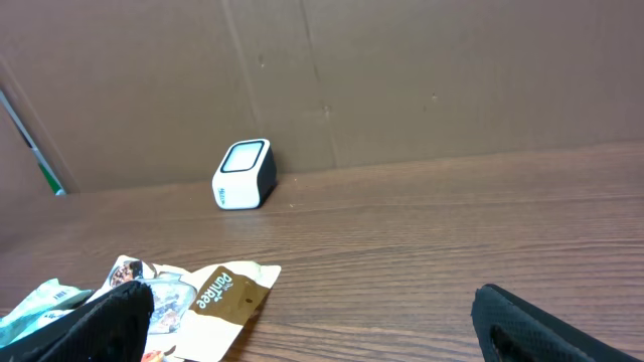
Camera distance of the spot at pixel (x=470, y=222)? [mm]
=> 409
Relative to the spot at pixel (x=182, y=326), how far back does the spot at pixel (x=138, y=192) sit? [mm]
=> 463
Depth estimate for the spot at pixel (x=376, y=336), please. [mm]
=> 293
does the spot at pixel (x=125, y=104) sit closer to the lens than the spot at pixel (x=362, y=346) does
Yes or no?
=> no
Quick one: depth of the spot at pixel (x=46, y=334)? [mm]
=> 61
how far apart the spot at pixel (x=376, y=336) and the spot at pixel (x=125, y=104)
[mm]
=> 739
